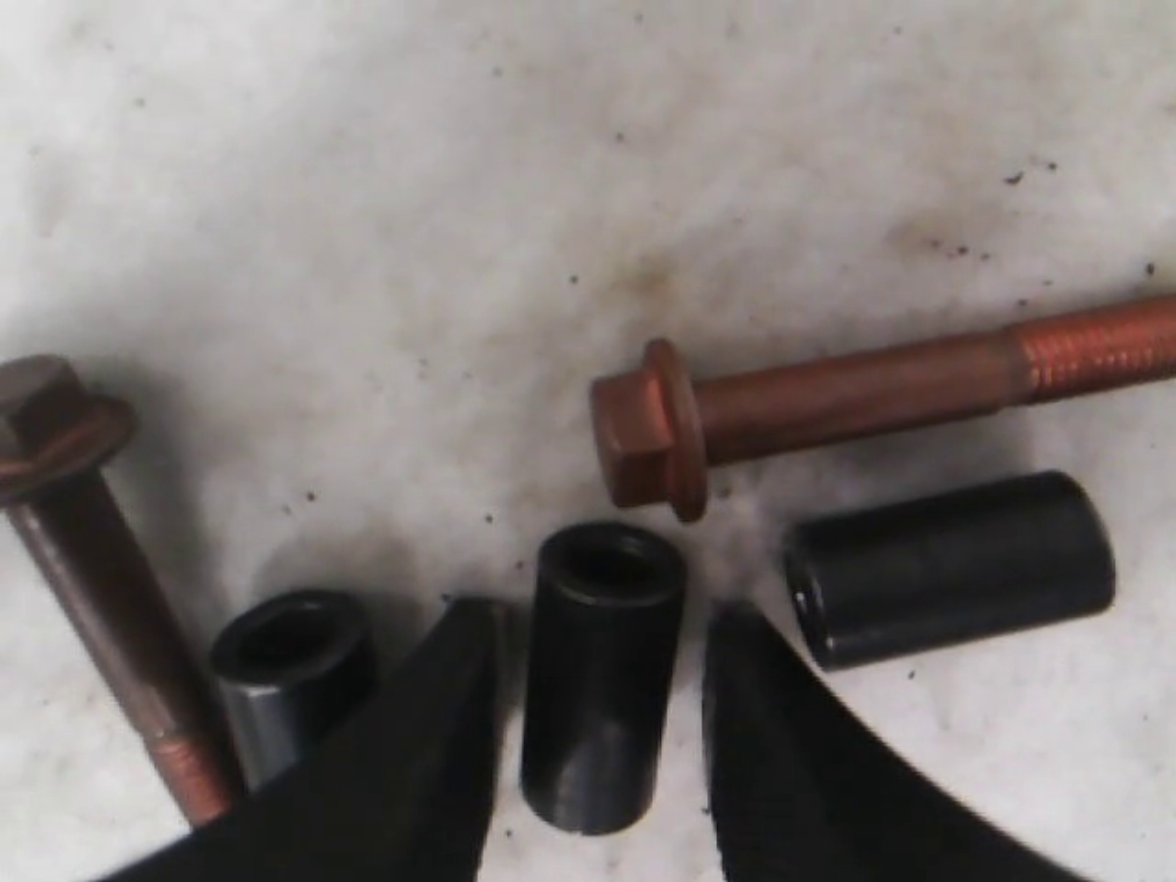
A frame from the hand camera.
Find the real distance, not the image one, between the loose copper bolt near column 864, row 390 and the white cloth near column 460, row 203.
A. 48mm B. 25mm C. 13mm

A.

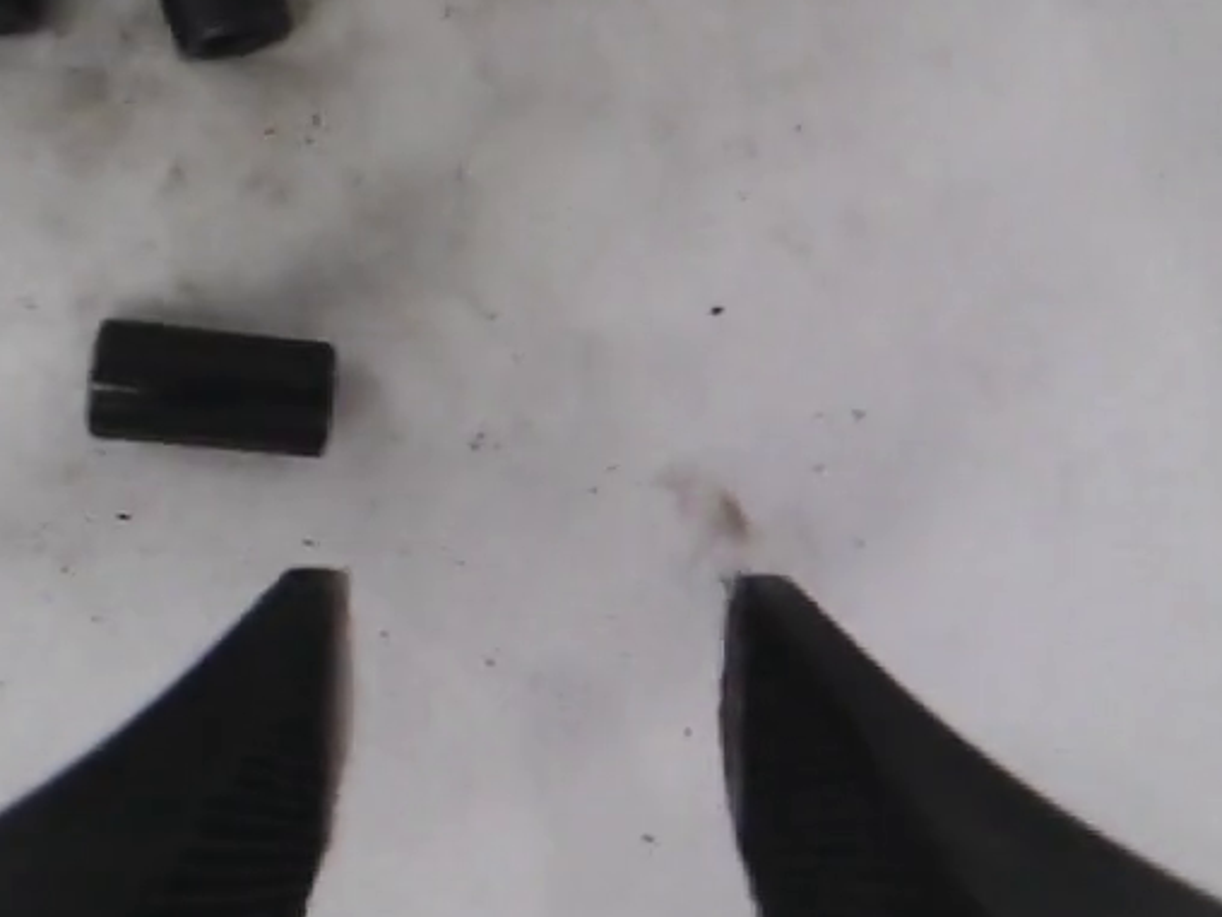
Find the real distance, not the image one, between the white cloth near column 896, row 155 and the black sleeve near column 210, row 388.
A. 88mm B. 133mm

B.

